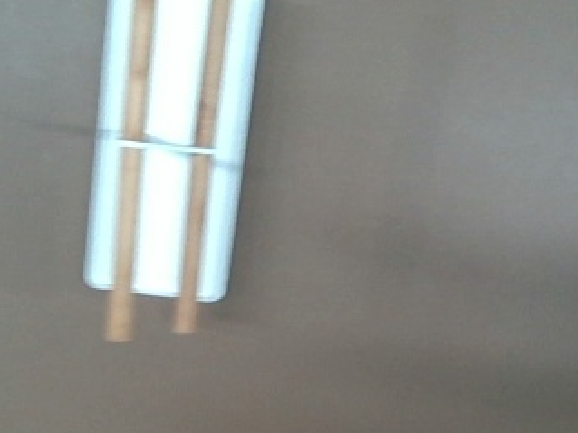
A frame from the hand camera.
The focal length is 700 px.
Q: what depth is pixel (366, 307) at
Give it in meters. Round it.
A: 0.58 m
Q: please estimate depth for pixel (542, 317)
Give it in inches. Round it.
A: 23 in
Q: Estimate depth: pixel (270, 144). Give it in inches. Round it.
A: 22 in
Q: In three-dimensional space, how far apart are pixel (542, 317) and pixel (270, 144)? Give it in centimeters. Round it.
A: 28 cm
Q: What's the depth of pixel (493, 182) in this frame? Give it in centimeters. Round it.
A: 57 cm
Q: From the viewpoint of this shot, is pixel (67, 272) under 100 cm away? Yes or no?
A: yes
